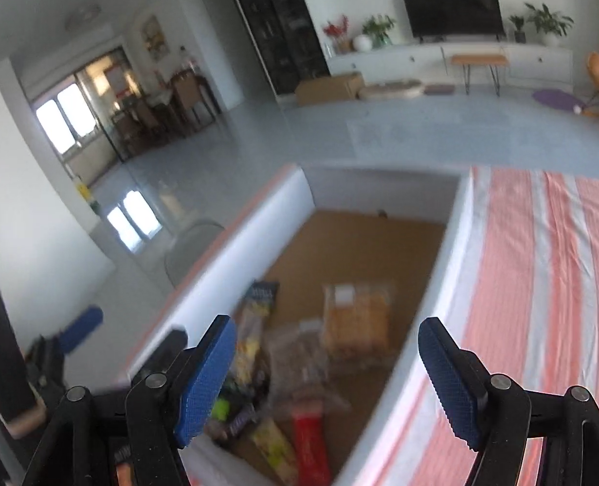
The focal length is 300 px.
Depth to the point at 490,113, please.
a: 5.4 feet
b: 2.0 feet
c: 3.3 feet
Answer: a
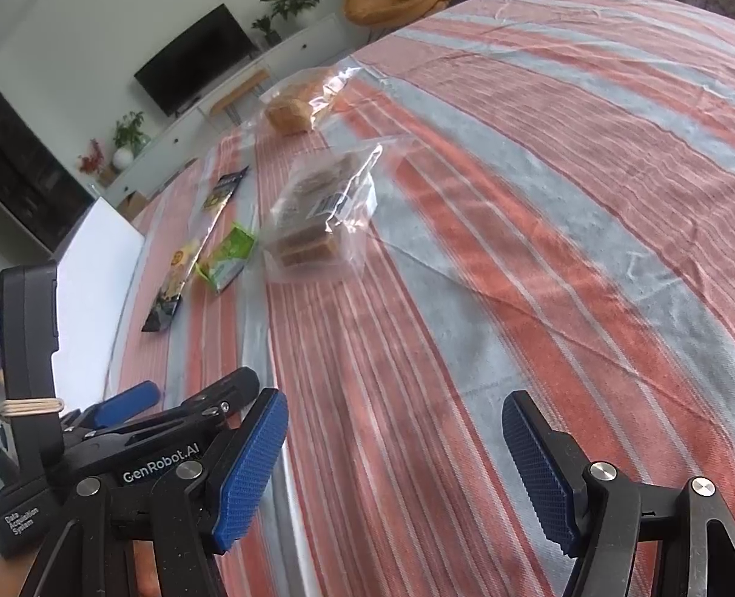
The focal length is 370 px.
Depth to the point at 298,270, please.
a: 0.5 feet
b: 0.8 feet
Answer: b
